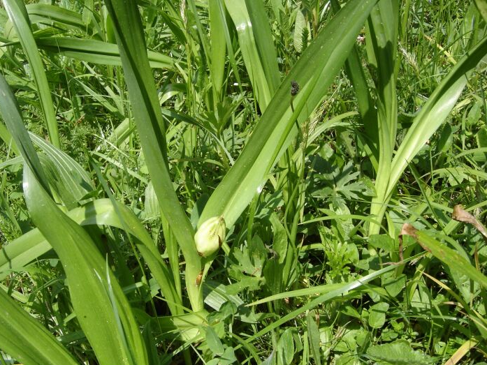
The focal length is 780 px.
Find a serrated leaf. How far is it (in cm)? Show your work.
Location: (399, 355)
Endpoints: (367, 350), (432, 360)
Span in pixels = sqrt((432 - 367)^2 + (360 - 350)^2) = 66 px
Real span: about 4.9 cm
Depth = focal length * real span / span in pixels = 780 * 4.9 / 66 = 57.9 cm
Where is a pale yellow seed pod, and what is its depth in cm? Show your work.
Location: (210, 236)
Endpoints: (200, 255), (220, 216)
Span in pixels = sqrt((220 - 200)^2 + (255 - 216)^2) = 44 px
Real span: about 3.4 cm
Depth = focal length * real span / span in pixels = 780 * 3.4 / 44 = 60.3 cm
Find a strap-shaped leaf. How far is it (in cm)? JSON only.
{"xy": [82, 272], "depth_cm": 52.5}
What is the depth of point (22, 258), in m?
0.588
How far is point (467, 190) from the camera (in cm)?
72.4
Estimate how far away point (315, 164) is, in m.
0.720
